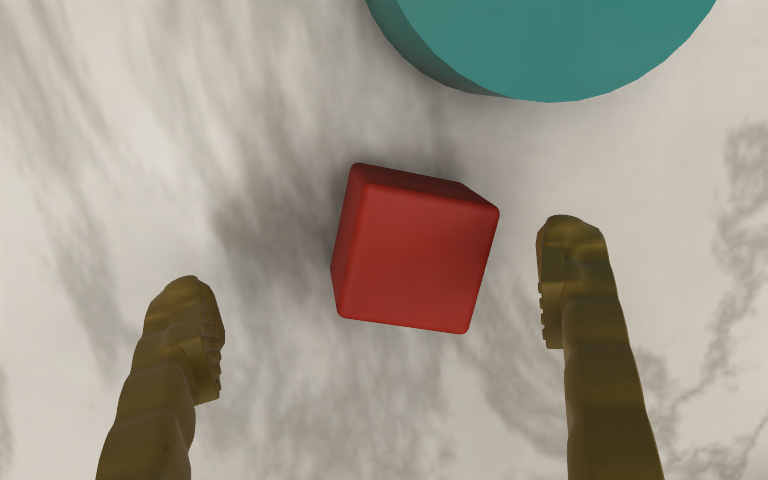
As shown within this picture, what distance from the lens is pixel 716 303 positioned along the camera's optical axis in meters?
0.257

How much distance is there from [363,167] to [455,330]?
0.065 metres

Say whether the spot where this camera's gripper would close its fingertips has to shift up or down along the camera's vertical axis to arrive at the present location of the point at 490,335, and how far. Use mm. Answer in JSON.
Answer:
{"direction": "down", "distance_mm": 29}

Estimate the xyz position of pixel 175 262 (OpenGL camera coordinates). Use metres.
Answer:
(-0.080, -0.009, -0.216)

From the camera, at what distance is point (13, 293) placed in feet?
0.689

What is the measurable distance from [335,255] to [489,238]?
60 millimetres

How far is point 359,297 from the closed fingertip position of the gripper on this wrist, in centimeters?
1.1

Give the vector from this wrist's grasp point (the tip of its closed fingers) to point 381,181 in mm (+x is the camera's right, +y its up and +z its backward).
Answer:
(2, 32, -6)

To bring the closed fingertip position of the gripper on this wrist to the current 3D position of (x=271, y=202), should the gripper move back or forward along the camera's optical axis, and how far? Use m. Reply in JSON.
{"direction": "forward", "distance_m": 0.041}

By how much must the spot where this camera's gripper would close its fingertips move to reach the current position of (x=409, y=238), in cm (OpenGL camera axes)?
(1.0, 1.3, -0.5)

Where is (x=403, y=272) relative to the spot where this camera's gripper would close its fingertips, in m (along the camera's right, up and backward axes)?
(0.009, 0.003, -0.008)

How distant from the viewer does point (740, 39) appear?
0.223 m

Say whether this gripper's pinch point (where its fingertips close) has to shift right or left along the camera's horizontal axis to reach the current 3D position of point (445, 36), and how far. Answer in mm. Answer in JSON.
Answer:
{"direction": "right", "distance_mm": 20}

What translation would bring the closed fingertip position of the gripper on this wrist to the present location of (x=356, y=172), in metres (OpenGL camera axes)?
(-0.007, 0.036, -0.023)

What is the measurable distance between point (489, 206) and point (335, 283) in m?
0.060

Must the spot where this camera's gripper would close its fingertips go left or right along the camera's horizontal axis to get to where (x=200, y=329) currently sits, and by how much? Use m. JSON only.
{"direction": "left", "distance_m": 0.043}

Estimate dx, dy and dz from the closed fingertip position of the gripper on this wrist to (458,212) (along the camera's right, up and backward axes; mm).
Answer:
(26, 22, -5)

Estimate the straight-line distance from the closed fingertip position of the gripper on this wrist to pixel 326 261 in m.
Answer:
0.055

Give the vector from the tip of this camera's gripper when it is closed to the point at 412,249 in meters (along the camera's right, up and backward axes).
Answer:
(0.011, 0.010, -0.006)

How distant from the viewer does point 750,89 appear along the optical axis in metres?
0.230
